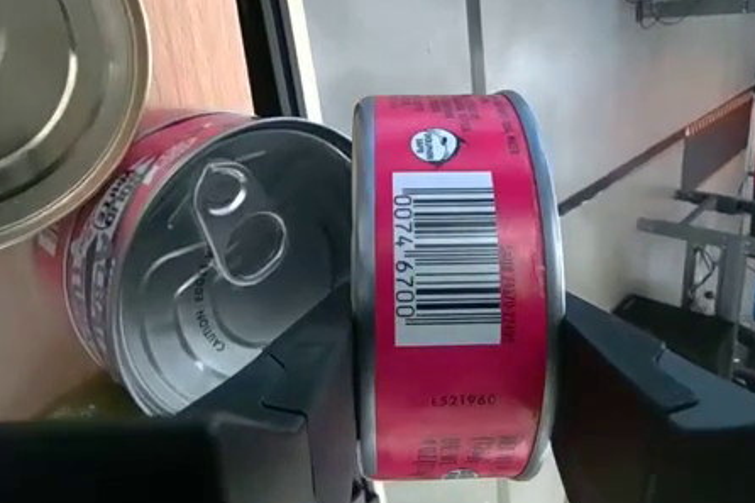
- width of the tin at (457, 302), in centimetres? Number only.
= 3.3
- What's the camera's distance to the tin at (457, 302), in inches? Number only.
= 3.4
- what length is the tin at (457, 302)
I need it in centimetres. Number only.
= 6.8
